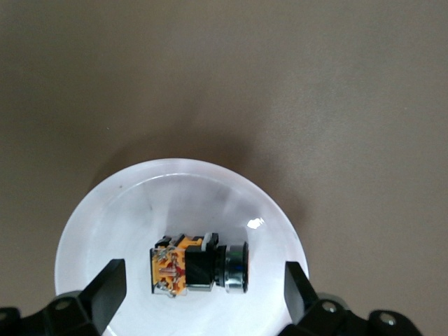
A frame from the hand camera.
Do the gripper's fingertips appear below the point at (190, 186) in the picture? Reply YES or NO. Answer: YES
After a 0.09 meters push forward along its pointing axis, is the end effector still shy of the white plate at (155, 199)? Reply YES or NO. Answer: NO
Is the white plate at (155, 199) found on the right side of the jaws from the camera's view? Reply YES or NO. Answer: NO
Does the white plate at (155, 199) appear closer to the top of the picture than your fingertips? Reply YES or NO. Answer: YES
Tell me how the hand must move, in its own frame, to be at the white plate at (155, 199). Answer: left by 0.041 meters, then up by 0.033 meters, then forward by 0.043 meters
